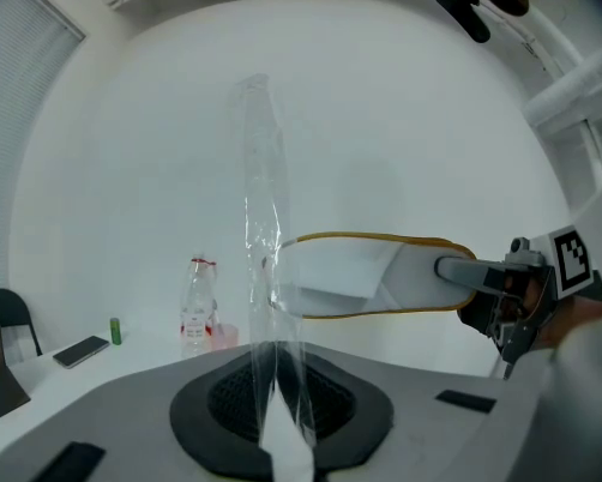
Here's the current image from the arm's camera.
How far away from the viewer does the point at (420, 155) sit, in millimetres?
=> 506 mm
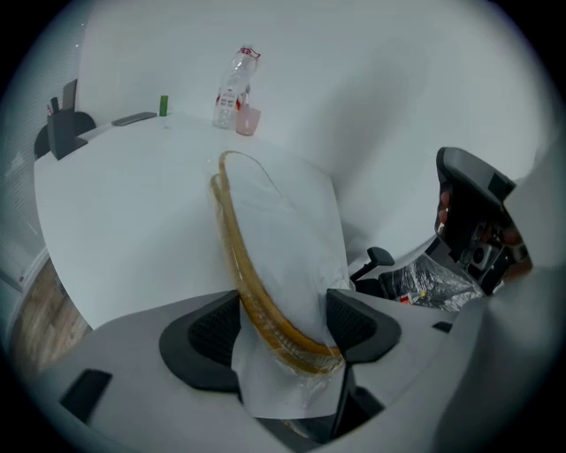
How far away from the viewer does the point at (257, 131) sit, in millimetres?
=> 437 mm
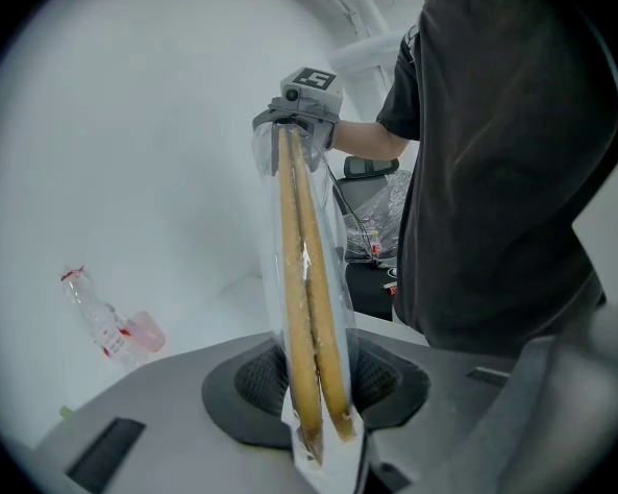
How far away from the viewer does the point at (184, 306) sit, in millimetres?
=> 389 mm
